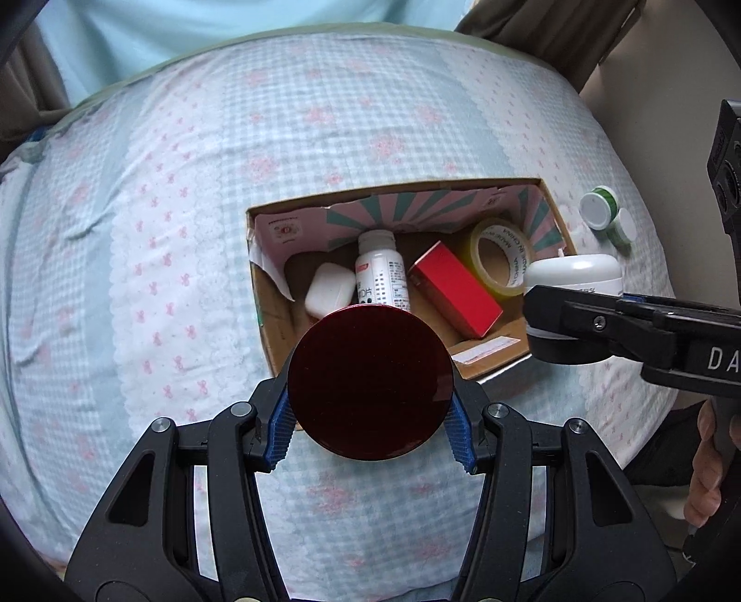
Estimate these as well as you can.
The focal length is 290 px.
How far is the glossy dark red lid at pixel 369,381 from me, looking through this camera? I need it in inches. Looks like 3.1 in.
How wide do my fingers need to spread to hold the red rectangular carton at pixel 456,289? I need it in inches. roughly 2.0 in
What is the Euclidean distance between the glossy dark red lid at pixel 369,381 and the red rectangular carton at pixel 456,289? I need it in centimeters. Around 21.3 cm.
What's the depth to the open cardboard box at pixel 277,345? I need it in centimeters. The camera is 19.6 cm from the open cardboard box at pixel 277,345.
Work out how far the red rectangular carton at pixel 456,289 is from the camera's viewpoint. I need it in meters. That's 0.273 m.
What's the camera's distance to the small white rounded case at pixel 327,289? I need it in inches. The camera is 10.6 in from the small white rounded case at pixel 327,289.
